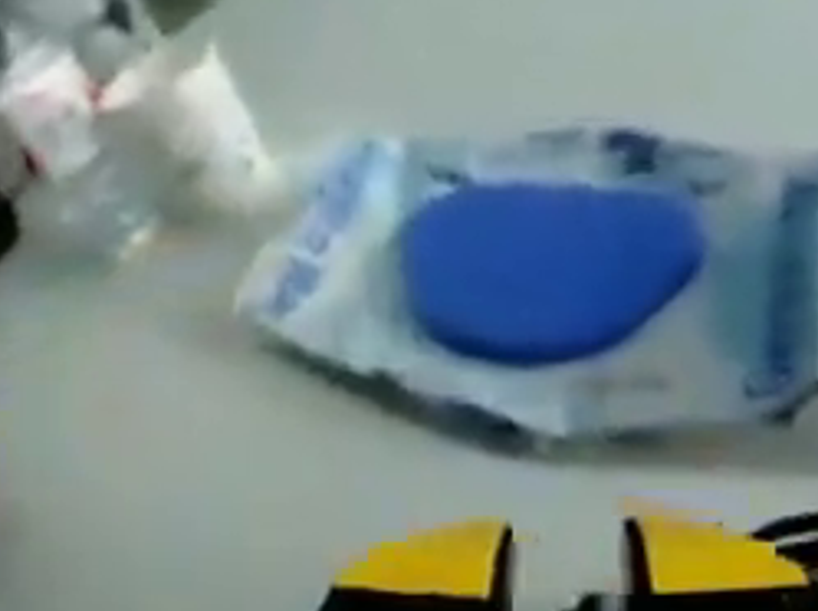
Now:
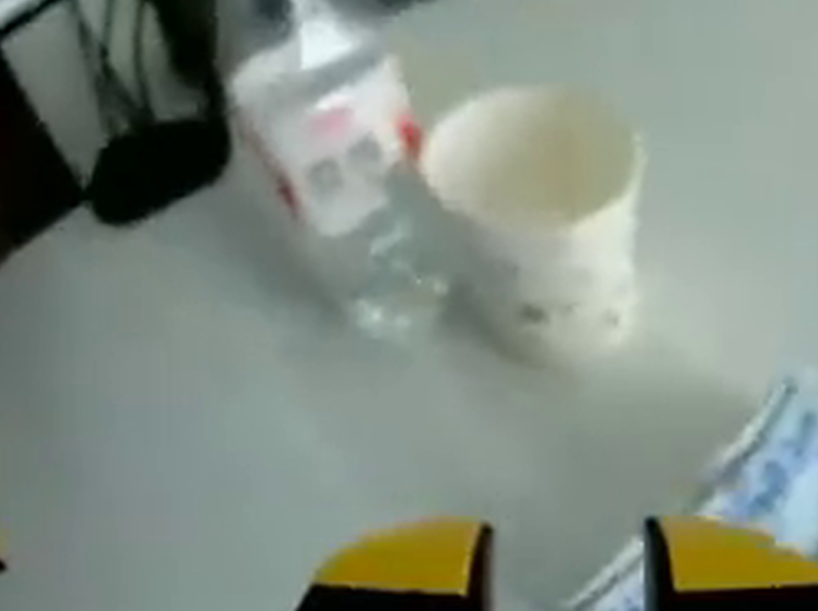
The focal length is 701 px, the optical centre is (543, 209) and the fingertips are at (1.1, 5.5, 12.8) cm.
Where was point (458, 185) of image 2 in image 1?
[120, 104]
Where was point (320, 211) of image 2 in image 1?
[55, 161]
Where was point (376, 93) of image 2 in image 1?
[66, 75]
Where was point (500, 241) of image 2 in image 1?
[148, 119]
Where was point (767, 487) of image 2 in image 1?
[346, 194]
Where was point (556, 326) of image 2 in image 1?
[207, 177]
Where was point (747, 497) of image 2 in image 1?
[333, 203]
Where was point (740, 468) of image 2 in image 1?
[325, 186]
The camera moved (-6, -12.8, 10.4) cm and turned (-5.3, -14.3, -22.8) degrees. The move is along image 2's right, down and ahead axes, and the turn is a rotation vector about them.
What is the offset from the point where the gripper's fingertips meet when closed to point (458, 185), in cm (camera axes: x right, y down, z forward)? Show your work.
In image 1: (120, 104)
Lens distortion: too large to triangulate
Depth by eye ≈ 22.9 cm
Right of the camera = (x - centre x) · depth / focal length = (458 - 543) · 22.9 / 701 = -2.8 cm
Down from the camera = (y - centre y) · depth / focal length = (185 - 209) · 22.9 / 701 = -0.8 cm
Offset = (right, down, depth) - fingertips = (-2.8, -0.8, 22.9) - (1.1, 5.5, 12.8) = (-3.9, -6.3, 10.1) cm
Would closing now pinch that exact spot? no
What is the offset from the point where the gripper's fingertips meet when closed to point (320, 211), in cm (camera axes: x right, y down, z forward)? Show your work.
In image 1: (55, 161)
Lens distortion: too large to triangulate
Depth by eye ≈ 21.9 cm
Right of the camera ≈ -7.3 cm
Down from the camera ≈ 0.1 cm
Offset = (right, down, depth) - fingertips = (-7.3, 0.1, 21.9) - (1.1, 5.5, 12.8) = (-8.4, -5.4, 9.1) cm
Would closing now pinch that exact spot? no
